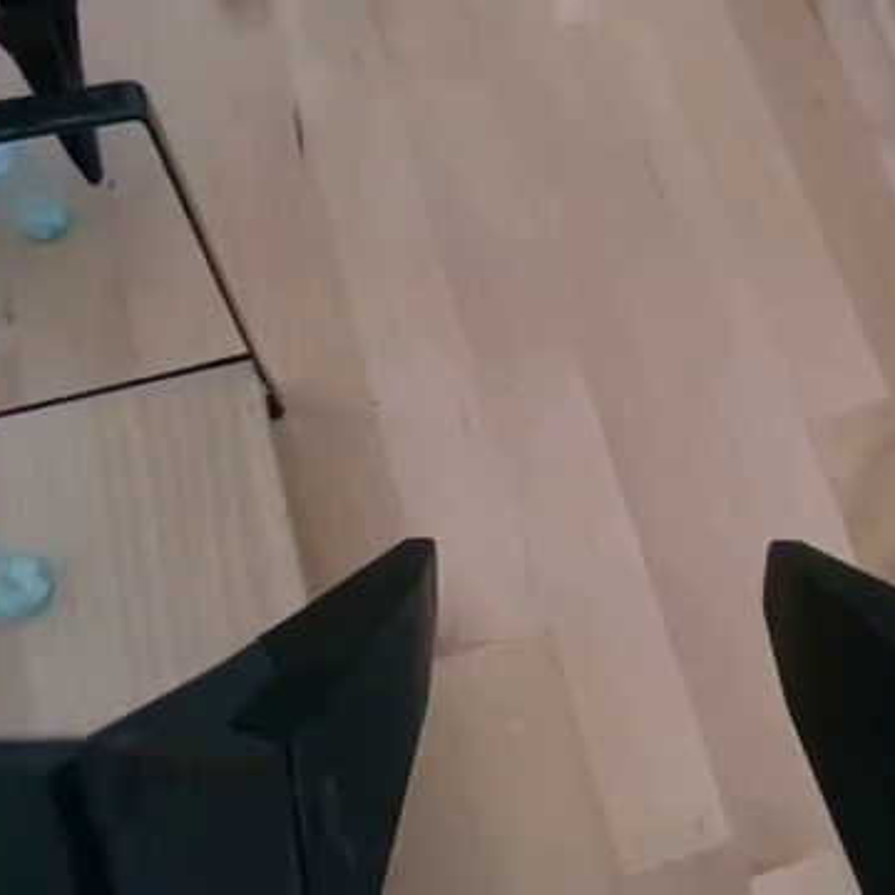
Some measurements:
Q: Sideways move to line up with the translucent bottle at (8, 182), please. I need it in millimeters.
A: left by 215 mm
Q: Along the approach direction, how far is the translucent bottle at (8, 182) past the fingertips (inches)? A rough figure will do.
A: approx. 9 in
